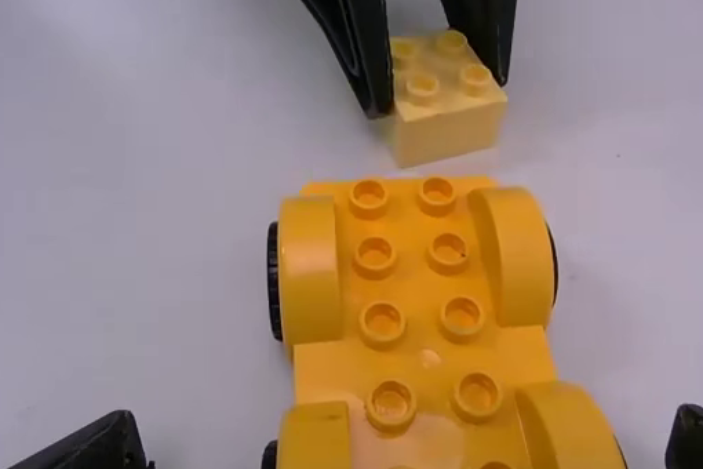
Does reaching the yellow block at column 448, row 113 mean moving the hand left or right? Right
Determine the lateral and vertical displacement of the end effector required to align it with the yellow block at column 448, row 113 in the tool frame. 1 cm right, then 4 cm up
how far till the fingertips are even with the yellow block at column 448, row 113 About 8 cm
